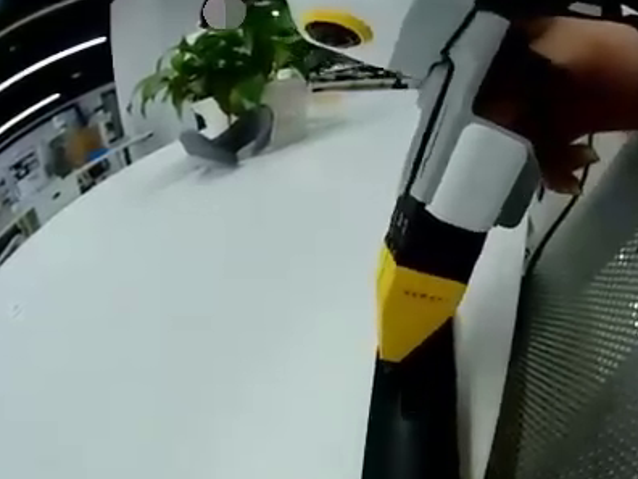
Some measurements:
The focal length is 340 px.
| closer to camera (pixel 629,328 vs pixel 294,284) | pixel 629,328 |
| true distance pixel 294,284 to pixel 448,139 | 0.17 metres |
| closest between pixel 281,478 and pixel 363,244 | pixel 281,478 |
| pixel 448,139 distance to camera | 0.09 metres |
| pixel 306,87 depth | 0.66 metres |
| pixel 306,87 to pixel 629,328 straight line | 0.68 metres |
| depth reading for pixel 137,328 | 0.24 metres |
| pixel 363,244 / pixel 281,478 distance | 0.19 metres |
